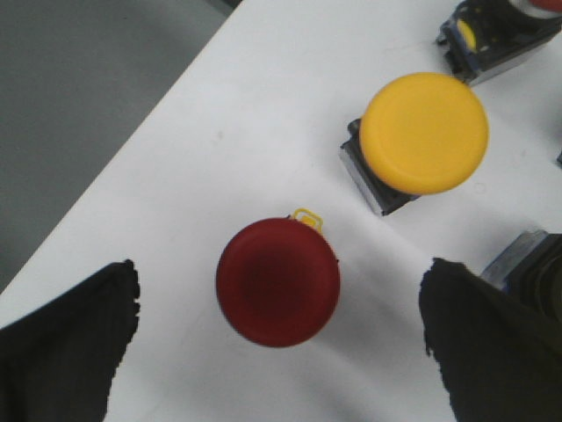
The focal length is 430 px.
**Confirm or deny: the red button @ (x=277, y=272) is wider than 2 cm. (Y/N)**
Y

